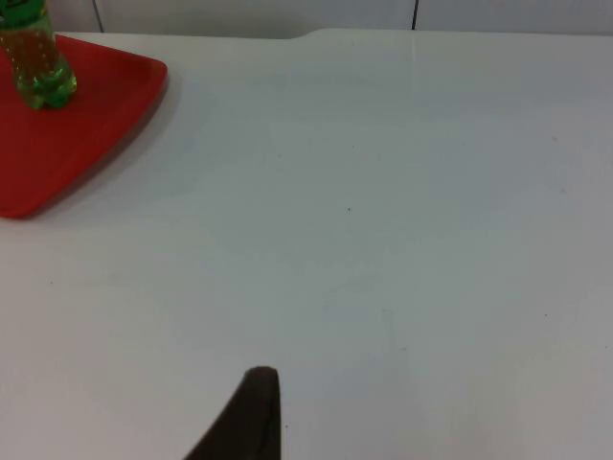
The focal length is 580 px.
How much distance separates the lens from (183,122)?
2.010 feet

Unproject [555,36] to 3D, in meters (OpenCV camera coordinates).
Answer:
(0.300, -0.252, 0.708)

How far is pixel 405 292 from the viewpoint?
1.540 feet

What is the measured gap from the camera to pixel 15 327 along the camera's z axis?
0.45 meters

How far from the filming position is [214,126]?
1.992 feet

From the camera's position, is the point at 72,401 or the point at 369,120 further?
the point at 369,120

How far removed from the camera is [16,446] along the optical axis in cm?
39.3

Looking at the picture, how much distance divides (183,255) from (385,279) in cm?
17.2

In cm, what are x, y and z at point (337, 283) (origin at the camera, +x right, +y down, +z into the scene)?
(2.6, 3.0, 47.6)

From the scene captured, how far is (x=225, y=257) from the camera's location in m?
0.49

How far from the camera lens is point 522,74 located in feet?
2.16

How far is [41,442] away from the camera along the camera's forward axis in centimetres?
39.5

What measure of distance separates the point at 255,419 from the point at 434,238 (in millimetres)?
431

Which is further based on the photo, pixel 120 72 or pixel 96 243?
pixel 120 72

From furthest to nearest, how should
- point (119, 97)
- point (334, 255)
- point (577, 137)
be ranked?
point (119, 97)
point (577, 137)
point (334, 255)

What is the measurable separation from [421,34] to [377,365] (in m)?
0.46

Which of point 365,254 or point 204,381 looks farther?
point 365,254

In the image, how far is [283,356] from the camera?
1.421ft

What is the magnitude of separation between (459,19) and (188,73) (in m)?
0.33

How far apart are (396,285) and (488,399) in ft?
0.37

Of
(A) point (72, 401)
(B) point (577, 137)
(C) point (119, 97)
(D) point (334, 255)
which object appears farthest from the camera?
(C) point (119, 97)

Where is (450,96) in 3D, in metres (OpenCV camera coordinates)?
(0.157, -0.163, 0.635)

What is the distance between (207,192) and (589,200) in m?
0.35
